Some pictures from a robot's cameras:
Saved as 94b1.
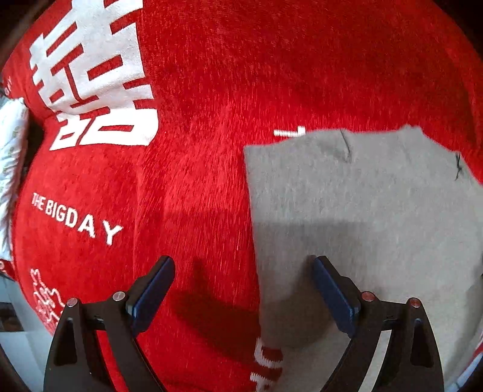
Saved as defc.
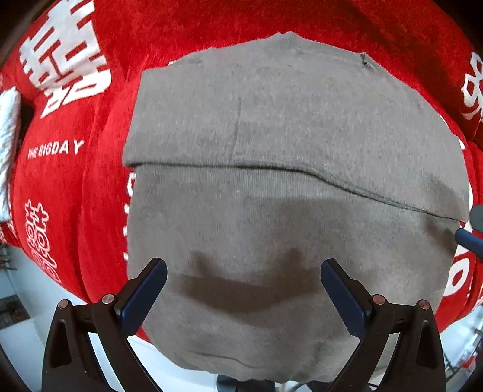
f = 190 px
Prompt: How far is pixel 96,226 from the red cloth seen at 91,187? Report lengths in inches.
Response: Around 2.3 inches.

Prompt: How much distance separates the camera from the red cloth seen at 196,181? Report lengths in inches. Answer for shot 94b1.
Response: 7.0 inches or so.

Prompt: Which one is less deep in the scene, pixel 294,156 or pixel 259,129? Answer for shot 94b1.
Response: Pixel 294,156 is closer.

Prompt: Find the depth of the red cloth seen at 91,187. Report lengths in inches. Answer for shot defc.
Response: I'd estimate 7.7 inches.

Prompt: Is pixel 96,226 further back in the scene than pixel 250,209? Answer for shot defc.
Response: yes

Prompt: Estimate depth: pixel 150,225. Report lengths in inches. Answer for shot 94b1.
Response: It's 6.8 inches away.

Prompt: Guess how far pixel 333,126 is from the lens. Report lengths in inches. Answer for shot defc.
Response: That's 6.2 inches.

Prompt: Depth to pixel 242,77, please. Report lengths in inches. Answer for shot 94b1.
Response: Estimated at 6.7 inches.

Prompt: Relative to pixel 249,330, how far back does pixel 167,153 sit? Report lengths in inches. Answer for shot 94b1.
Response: Around 3.5 inches deeper.

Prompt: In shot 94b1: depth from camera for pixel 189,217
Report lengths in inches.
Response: The depth is 6.5 inches.

